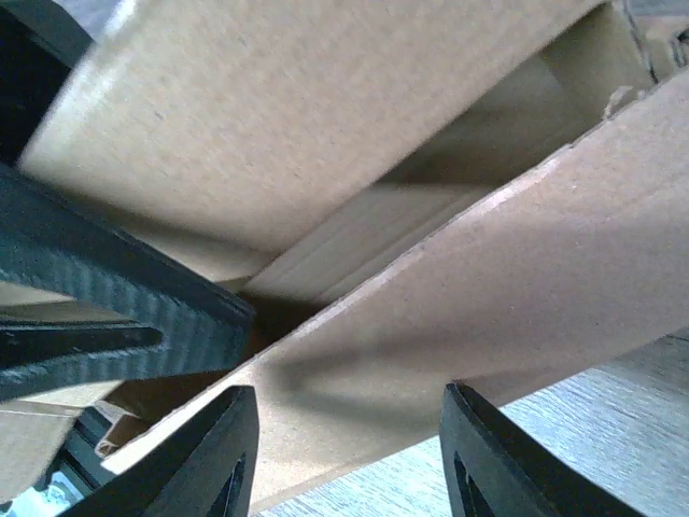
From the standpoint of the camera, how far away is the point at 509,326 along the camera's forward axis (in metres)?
0.090

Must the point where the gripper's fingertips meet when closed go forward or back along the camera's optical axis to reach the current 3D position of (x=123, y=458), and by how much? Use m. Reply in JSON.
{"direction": "forward", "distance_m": 0.024}

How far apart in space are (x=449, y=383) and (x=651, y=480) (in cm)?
10.3

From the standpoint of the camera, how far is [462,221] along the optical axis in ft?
0.260

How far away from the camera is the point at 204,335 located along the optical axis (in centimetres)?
8.1

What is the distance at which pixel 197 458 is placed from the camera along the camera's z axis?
63mm

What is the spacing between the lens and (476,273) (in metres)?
0.084

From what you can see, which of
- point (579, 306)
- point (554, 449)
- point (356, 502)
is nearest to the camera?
point (579, 306)

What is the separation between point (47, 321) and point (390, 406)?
0.077 m

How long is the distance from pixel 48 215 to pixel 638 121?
9.6 cm

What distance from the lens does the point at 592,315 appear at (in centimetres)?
8.7

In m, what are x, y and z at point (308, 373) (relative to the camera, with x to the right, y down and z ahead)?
(-0.008, 0.027, 0.099)

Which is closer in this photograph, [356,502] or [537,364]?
[537,364]

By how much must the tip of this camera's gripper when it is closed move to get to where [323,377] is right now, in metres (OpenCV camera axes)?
(-0.006, -0.006, 0.004)

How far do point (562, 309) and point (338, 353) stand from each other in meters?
0.049

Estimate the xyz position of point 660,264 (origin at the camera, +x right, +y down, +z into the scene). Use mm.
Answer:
(62, 1, 81)

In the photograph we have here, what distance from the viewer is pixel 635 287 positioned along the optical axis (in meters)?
0.084

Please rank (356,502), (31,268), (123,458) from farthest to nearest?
1. (356,502)
2. (123,458)
3. (31,268)

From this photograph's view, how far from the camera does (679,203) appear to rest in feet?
0.245

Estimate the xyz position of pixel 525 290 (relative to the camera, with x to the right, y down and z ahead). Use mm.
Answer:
(37, 6, 85)

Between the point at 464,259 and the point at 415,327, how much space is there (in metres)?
0.019

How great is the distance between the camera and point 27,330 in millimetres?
81

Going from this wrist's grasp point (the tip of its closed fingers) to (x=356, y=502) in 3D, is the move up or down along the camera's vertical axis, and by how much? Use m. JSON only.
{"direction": "down", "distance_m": 0.082}

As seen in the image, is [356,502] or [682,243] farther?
[356,502]

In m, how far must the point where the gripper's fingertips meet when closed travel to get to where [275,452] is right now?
0.033

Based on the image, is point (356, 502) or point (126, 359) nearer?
point (126, 359)

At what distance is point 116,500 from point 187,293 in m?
0.033
